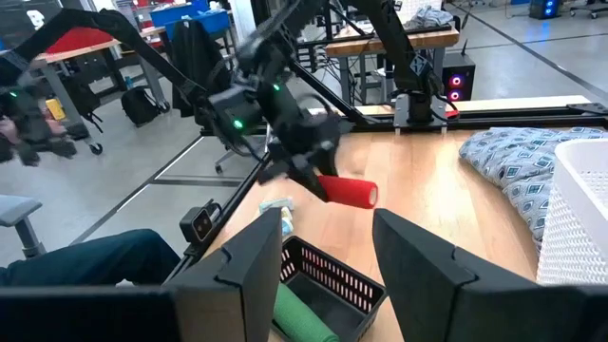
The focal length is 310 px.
### right or left: the green roll at [302, 326] position relative to gripper in the photo?
(A) left
(B) right
A

### In this frame, does nudging the red roll at [353, 193] right put more distance between it and the gripper?
(A) No
(B) Yes
B

### If the robot picked up the green roll at [302, 326], which way would it have to carry it in the image to reach the red roll at [353, 193], down or up?
(A) down
(B) up
B

### If the gripper moves 20 cm straight forward, do its fingertips overshoot the position level with the red roll at [353, 193]?
(A) Yes
(B) No
B

